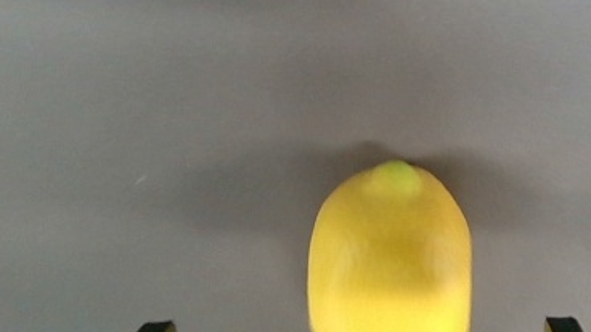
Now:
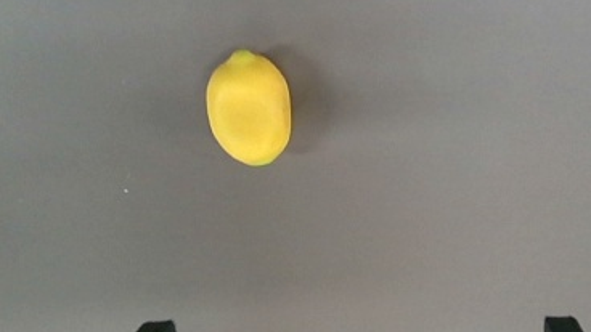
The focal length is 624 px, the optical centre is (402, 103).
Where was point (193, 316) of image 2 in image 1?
out of view
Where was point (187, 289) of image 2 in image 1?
out of view
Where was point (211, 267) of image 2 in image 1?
out of view
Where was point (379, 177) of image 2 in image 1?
out of view
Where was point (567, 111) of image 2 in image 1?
out of view
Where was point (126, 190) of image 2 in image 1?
out of view
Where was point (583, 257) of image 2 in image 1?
out of view
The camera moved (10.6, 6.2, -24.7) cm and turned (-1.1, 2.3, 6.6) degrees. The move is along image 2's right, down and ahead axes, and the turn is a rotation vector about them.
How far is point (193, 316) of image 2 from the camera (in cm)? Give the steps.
In image 1: out of view, so can't triangulate
Depth by eye ≈ 57.2 cm
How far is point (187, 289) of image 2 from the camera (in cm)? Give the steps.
In image 1: out of view, so can't triangulate
Depth by eye ≈ 56.3 cm
